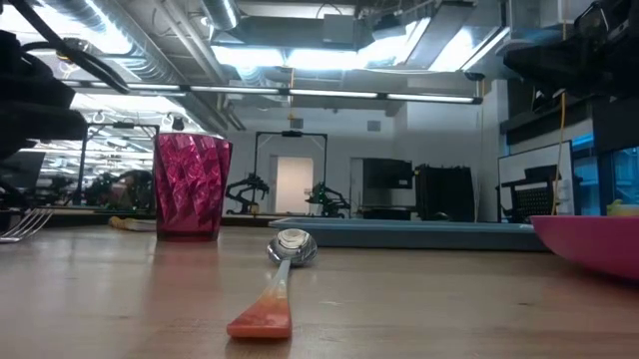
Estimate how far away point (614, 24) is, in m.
0.37
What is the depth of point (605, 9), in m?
0.37
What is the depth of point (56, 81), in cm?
27.6
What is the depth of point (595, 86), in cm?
37.5
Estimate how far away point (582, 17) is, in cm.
40.8
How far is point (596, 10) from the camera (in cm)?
38.5
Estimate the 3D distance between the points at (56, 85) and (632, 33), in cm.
51.2
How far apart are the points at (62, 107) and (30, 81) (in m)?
0.07
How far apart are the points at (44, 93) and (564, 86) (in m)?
0.56
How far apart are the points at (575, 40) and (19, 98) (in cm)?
51.1
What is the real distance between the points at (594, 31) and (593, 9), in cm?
2.5
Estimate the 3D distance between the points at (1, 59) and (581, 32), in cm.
54.8
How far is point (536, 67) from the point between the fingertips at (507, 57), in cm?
3.5
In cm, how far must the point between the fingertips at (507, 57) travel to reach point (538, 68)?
3.7
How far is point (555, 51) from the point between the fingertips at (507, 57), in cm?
4.8
